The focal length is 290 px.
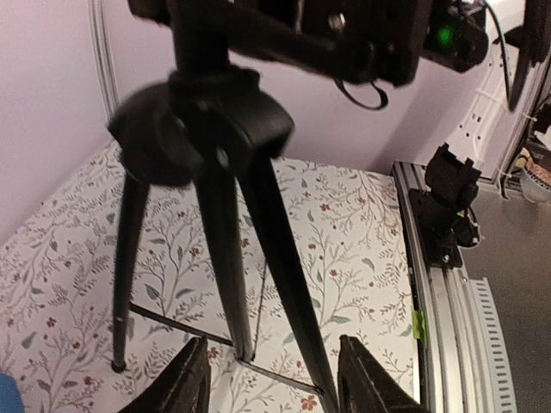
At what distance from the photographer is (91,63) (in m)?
0.577

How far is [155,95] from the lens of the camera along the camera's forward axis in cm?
8.9

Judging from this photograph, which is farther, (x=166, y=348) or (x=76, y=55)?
(x=76, y=55)

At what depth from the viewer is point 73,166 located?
1.948 ft

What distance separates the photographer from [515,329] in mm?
307

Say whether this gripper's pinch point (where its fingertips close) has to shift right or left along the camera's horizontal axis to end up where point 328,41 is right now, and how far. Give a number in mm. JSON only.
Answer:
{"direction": "right", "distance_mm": 20}

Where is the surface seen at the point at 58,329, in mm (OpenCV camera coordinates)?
(-290, 171, 298)

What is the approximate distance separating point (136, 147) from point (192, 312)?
316 millimetres

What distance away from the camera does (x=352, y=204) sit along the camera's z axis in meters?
0.525

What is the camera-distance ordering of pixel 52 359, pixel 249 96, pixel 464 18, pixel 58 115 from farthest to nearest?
pixel 58 115 > pixel 52 359 > pixel 464 18 > pixel 249 96

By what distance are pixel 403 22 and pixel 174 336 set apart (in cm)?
36.6

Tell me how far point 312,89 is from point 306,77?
0.095 feet

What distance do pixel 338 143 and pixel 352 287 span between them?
374 mm

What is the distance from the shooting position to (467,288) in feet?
1.220

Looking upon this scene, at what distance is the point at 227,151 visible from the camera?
3.46 inches

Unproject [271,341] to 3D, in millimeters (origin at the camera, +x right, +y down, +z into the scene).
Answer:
(-1, 164, 321)

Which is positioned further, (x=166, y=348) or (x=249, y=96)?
(x=166, y=348)

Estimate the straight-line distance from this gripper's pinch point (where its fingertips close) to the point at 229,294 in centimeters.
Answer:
8.5

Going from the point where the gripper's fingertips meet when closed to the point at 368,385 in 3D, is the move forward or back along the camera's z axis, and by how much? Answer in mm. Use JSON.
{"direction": "back", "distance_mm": 31}

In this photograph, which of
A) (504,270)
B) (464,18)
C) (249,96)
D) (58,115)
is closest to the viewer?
(249,96)

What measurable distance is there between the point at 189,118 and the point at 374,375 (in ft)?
0.300

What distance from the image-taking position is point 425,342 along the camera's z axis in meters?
0.317

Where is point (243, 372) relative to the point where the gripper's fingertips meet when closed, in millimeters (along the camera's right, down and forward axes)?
(-33, 138, 196)

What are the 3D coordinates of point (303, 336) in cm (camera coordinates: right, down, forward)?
(1.4, 6.3, 12.8)

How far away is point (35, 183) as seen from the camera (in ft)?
1.589

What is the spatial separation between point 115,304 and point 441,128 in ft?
2.232

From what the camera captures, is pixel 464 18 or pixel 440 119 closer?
pixel 464 18
